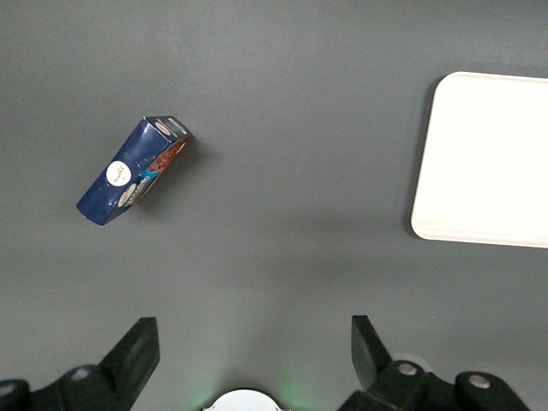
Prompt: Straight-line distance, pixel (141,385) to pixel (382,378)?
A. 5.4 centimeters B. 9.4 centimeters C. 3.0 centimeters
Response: B

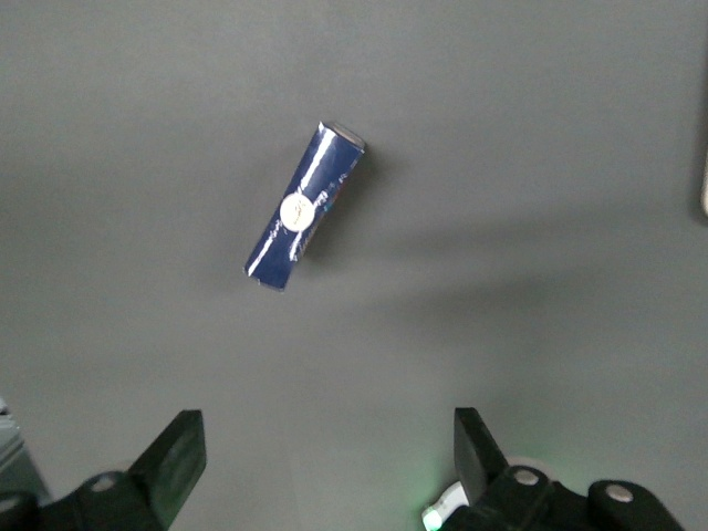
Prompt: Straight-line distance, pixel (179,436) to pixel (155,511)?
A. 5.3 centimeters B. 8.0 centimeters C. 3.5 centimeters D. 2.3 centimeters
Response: D

